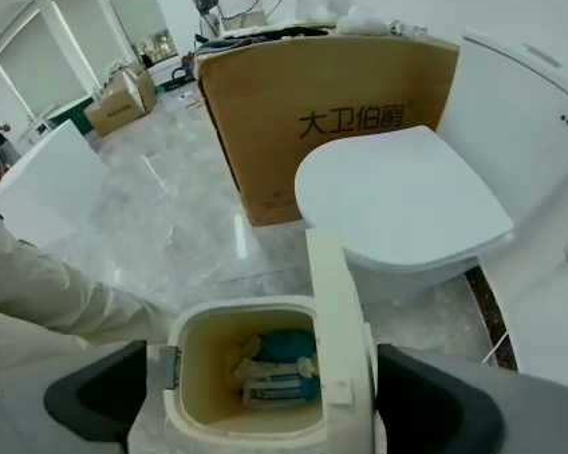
Find the distance between the toilet at <401, 194> and the camera.
About 38.0 centimetres from the camera.
nearer the camera? point <284, 197> or point <260, 406>
Point <260, 406> is closer.
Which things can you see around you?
A toilet, cardboard boxes, an open bin with trash, a shiny floor
Can you estimate how far the toilet at <401, 194> is from the trash bin at <240, 429>?
About 49.2 centimetres, straight-line.
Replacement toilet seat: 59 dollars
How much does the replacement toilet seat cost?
59 dollars
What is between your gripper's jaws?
The open lid of a bin
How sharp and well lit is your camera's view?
The scene is brightly lit, but the image is a bit soft and low in detail.
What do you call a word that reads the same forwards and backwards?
A palindrome
Depth reading at the trash bin at <240, 429>?
Estimated at 21.0 centimetres.
